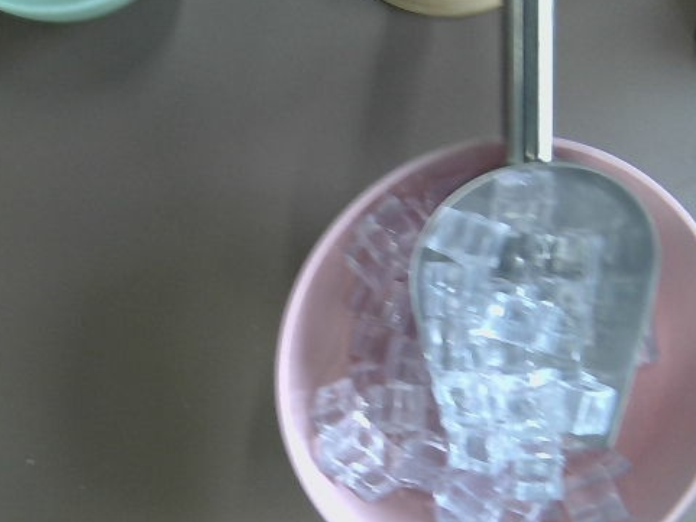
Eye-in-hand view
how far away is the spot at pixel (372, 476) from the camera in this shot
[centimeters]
31.3cm.
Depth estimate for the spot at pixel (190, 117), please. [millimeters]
358mm.
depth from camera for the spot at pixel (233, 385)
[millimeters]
358mm.
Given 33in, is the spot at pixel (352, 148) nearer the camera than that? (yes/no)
Yes.
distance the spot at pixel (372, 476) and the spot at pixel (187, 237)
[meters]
0.157m.
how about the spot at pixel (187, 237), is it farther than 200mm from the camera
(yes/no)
Yes.
